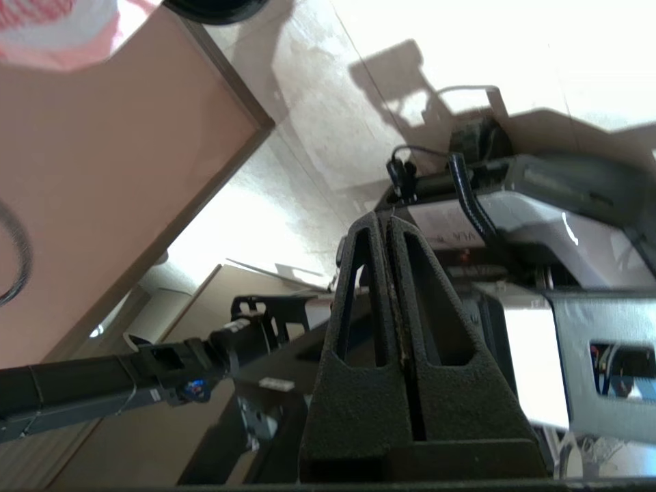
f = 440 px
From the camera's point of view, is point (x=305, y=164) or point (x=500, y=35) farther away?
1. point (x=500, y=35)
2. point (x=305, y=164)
2
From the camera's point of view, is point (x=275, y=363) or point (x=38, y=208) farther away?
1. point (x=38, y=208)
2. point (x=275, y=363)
1
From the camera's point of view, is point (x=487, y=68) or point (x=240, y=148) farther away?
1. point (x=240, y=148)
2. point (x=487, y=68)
1
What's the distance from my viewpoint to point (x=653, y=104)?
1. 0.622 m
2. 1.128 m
1
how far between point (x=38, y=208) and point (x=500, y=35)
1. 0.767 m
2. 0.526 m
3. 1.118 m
1
